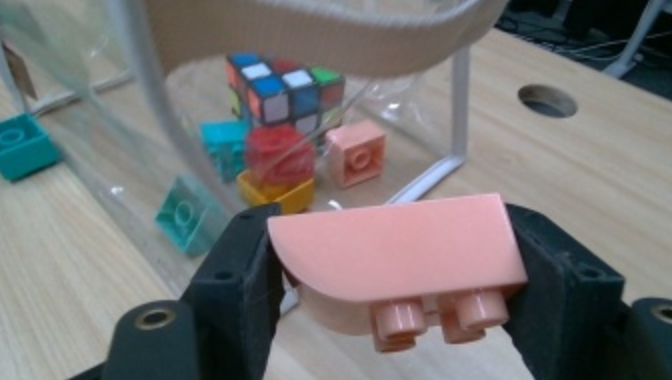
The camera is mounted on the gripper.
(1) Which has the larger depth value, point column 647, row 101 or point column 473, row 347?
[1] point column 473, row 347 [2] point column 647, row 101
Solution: 2
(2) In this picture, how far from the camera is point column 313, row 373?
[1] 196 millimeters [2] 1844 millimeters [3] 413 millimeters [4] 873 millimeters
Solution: 1
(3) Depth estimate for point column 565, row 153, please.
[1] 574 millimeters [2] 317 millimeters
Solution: 2
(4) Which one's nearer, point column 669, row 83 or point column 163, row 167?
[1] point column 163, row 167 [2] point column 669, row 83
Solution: 1
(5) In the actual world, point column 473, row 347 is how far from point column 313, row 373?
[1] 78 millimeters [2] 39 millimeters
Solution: 1
